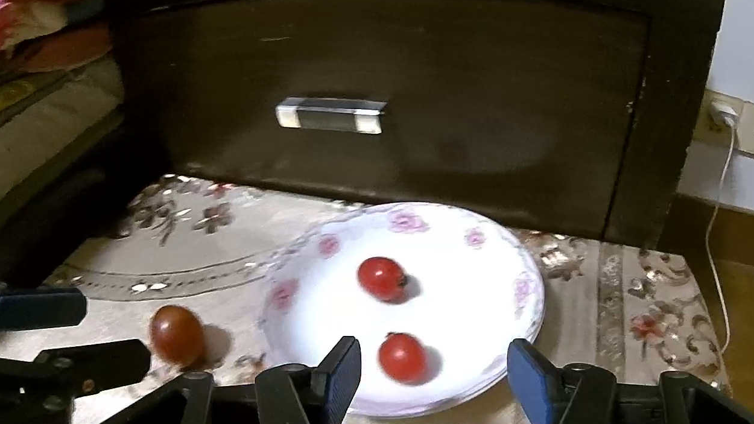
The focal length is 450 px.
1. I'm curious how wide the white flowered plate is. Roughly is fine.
It's about 7 in across.
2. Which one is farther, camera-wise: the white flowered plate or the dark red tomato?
It would be the white flowered plate.
